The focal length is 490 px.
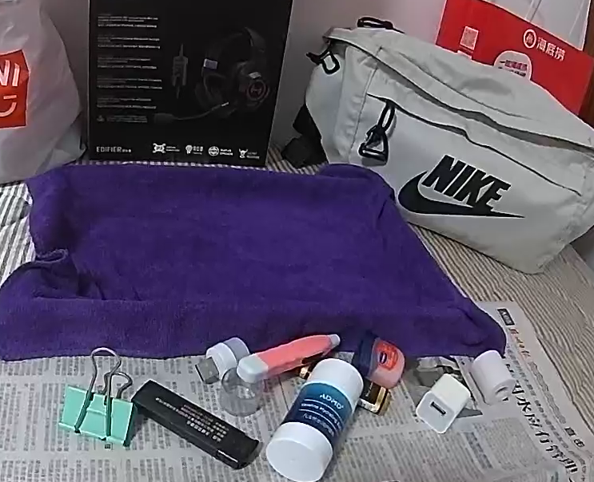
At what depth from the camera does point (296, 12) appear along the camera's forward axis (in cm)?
58.6

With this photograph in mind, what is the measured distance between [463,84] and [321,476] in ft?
1.463

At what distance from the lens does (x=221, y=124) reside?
0.553 meters

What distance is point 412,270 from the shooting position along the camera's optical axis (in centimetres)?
44.9

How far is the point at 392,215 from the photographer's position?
499 mm

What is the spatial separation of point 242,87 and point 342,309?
0.302 meters

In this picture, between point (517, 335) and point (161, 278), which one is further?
point (517, 335)

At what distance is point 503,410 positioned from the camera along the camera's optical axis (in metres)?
0.354

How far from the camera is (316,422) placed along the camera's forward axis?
25.7 centimetres

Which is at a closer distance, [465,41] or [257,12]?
[257,12]

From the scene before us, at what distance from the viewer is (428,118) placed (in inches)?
20.34

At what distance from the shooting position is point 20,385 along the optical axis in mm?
261

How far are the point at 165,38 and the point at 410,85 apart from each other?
0.261 metres

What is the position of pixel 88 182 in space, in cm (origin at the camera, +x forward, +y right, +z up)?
(43.1, -19.1, 6.1)

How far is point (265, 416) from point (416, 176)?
1.090ft

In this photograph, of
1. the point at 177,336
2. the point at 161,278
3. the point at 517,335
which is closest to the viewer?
the point at 177,336

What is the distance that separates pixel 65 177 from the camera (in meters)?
0.419

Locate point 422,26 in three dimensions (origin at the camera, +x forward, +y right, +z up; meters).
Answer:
(0.644, 0.194, 0.308)

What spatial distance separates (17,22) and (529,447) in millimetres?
532

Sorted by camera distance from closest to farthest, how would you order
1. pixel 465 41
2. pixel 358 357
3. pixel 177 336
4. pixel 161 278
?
pixel 177 336 < pixel 358 357 < pixel 161 278 < pixel 465 41

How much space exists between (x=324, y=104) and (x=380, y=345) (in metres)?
0.339

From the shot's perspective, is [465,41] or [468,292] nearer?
[468,292]

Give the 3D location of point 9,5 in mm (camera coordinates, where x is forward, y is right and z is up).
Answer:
(330, -219, 214)
